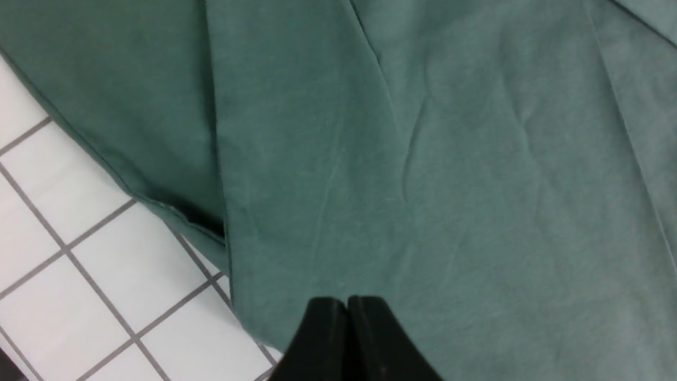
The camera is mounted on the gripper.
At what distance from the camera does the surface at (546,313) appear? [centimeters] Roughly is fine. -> The surface at (546,313) sits about 31 centimeters away.
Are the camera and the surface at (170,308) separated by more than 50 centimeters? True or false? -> false
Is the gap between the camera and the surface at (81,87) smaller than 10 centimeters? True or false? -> false
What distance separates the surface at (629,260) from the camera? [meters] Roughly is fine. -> About 0.32 meters.
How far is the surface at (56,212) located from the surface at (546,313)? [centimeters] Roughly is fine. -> Just about 23 centimeters.
